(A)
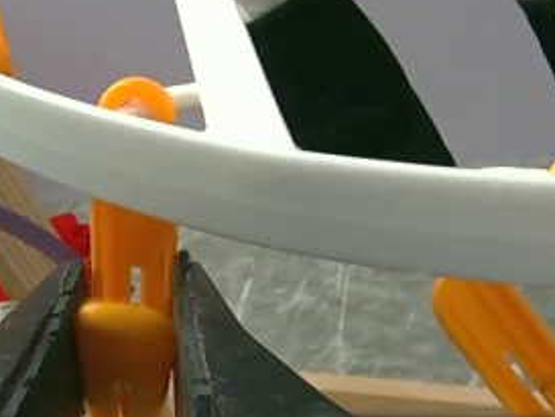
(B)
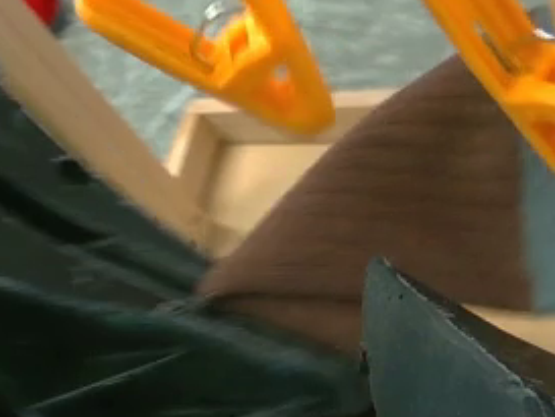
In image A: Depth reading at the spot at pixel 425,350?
It's 70.5 cm away.
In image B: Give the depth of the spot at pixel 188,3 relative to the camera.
Roughly 84.6 cm.
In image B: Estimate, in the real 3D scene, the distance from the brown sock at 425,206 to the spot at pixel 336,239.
About 1.9 cm apart.
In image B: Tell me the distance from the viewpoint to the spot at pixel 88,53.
Somewhere near 86.6 cm.
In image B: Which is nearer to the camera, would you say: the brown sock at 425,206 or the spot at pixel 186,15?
The brown sock at 425,206.
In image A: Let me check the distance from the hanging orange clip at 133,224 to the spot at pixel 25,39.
I'd say 91.4 cm.
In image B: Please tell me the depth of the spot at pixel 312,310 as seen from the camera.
Approximately 17.3 cm.
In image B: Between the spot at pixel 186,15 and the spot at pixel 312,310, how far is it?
About 71.1 cm apart.
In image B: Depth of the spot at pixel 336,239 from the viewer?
17.1 cm from the camera.
